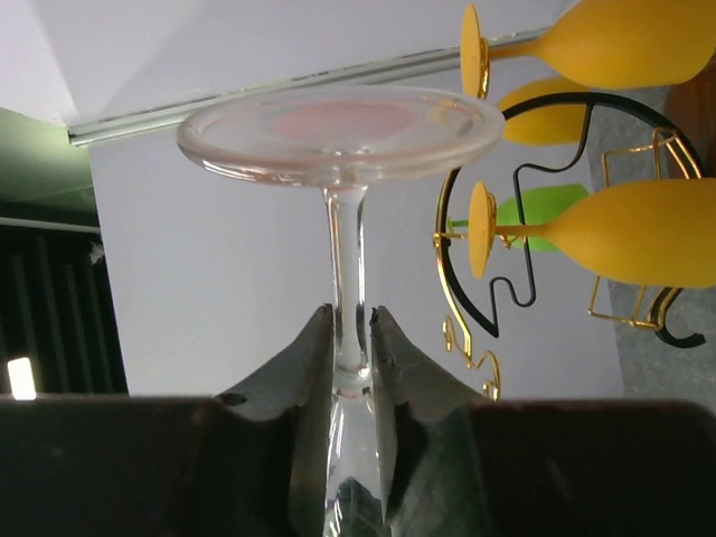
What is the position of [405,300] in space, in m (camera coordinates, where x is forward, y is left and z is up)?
(0.832, -0.091, -0.058)

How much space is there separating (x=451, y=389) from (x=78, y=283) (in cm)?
269.5

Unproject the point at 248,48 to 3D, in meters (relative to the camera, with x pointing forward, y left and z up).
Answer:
(0.660, 0.166, 0.337)

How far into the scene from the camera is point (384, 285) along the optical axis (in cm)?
83.4

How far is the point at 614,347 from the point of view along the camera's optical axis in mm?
797

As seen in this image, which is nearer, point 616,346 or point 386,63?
point 616,346

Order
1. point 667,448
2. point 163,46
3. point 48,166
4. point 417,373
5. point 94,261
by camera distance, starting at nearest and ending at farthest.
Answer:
1. point 667,448
2. point 417,373
3. point 163,46
4. point 48,166
5. point 94,261

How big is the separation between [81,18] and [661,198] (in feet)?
2.083

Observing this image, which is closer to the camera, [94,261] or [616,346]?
[616,346]

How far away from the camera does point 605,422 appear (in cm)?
3.3

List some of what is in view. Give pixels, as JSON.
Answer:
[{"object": "stem", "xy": [347, 246]}]

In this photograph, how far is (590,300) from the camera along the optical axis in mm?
799

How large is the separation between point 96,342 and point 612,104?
2.620m

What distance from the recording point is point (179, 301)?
863mm

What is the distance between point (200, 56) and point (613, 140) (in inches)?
24.62

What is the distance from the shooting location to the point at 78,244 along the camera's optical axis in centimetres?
236.5

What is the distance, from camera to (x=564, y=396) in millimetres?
811

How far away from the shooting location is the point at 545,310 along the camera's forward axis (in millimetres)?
808
